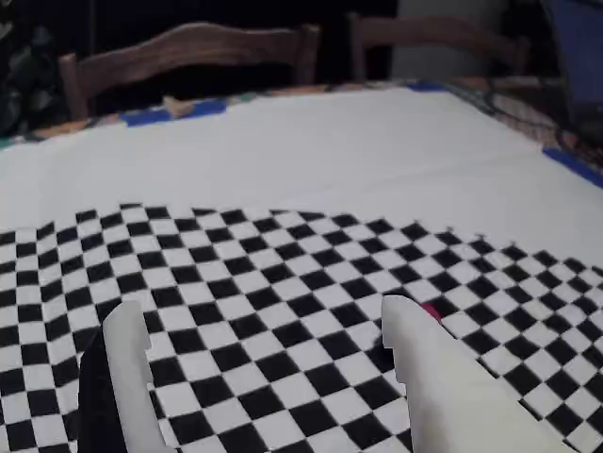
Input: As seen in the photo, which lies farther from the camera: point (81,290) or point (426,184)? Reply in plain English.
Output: It would be point (426,184).
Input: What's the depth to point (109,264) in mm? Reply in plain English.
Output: It's 327 millimetres away.
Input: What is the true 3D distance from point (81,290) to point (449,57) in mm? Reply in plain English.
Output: About 1357 millimetres apart.
